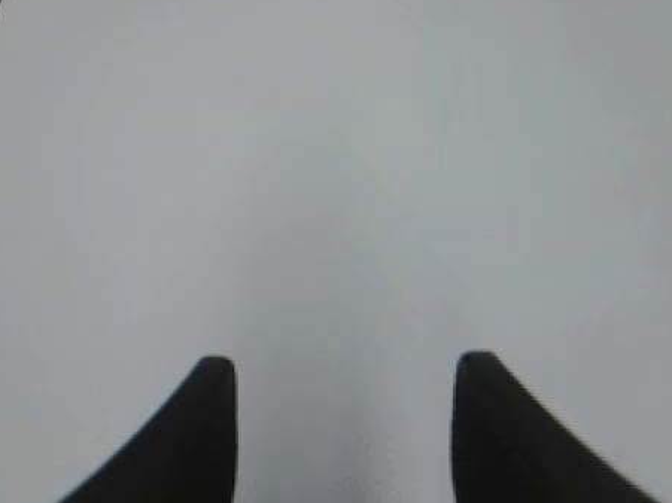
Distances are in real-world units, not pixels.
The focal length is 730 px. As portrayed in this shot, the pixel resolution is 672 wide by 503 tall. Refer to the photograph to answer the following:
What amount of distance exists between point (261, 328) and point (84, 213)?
142 mm

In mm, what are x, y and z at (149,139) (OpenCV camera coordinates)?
(-124, -75, 481)

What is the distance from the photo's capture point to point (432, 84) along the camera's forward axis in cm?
48.7

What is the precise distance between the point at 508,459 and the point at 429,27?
0.469 m

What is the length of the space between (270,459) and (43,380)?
0.129m

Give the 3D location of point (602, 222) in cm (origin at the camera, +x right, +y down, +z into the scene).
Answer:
(15.0, -1.7, 41.5)

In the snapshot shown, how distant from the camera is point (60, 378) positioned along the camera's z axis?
15.34 inches

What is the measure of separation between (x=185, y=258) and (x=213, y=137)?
94 mm

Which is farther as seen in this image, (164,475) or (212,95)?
(212,95)

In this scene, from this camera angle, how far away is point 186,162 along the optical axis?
1.528 feet

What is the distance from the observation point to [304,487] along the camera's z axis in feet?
1.145

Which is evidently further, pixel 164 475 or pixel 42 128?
pixel 42 128

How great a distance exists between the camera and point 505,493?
9.5 centimetres

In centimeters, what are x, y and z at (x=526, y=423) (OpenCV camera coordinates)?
(2.4, 2.2, 9.7)

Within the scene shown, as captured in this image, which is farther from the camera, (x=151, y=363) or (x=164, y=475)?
(x=151, y=363)

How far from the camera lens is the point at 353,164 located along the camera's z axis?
17.89 inches

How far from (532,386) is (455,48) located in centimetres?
25.0

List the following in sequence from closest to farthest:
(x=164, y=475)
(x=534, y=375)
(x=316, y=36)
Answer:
1. (x=164, y=475)
2. (x=534, y=375)
3. (x=316, y=36)

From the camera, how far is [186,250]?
1.403 ft

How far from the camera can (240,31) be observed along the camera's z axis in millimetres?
534

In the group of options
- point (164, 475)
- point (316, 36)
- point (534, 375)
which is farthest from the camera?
point (316, 36)

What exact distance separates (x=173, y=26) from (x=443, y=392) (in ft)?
1.137

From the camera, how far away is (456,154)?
45.2cm
